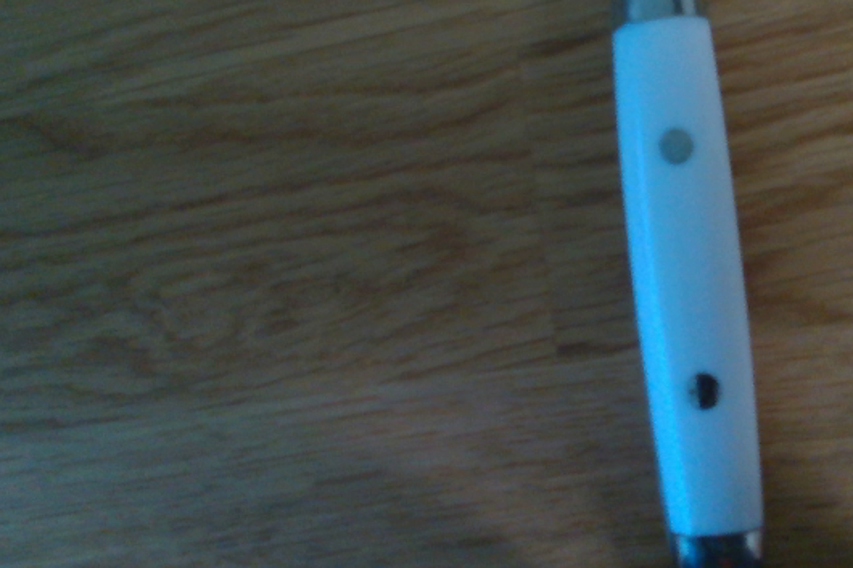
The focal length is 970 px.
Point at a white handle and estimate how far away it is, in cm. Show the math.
Pixel: (673, 153)
Edges: (657, 20), (717, 535)
Span in the image = sqrt((717 - 657)**2 + (535 - 20)**2) = 518 px
True span ~ 7.0 cm
Distance from the camera = focal length * true span / span in the image = 970 * 7.0 / 518 = 13.1 cm
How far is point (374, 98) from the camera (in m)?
0.155
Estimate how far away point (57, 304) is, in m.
0.155
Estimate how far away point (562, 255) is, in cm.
15.0
